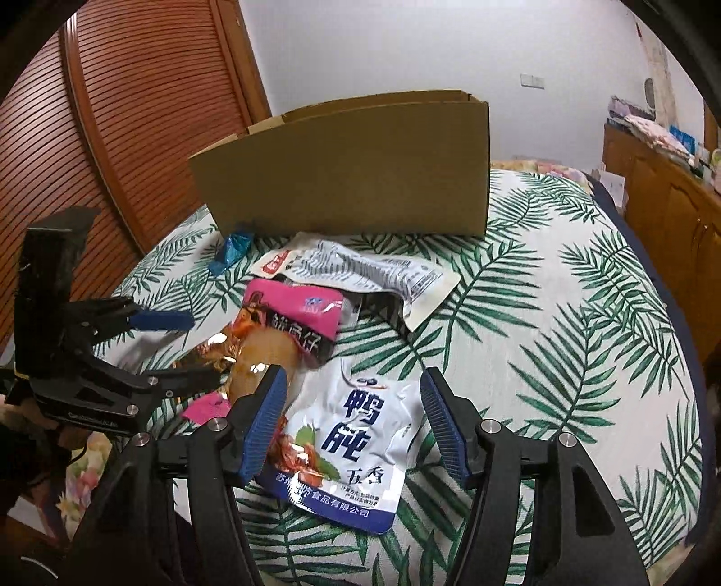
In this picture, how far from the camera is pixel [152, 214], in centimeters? I'd say 68 centimeters.
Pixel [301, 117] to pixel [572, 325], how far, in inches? I get 19 inches.
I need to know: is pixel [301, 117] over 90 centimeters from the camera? no
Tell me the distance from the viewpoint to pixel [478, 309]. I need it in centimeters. About 18 centimeters.
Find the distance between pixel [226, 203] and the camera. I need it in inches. 11 inches, roughly.
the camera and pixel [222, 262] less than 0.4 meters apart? yes
